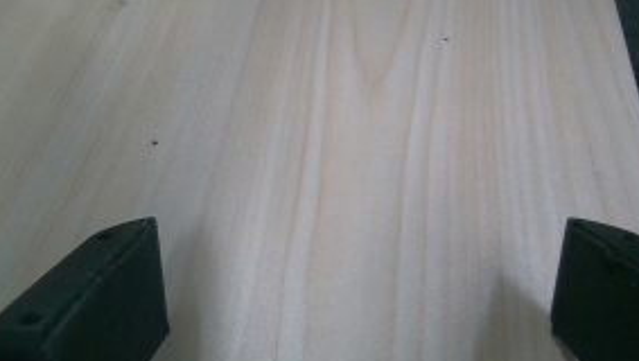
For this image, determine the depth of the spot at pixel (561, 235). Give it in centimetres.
11.3
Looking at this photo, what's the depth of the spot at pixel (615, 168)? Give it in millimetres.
123
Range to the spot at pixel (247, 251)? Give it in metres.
0.108
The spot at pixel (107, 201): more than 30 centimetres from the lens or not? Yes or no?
no
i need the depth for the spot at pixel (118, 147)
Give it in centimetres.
12.3
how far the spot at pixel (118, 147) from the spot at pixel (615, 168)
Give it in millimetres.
124
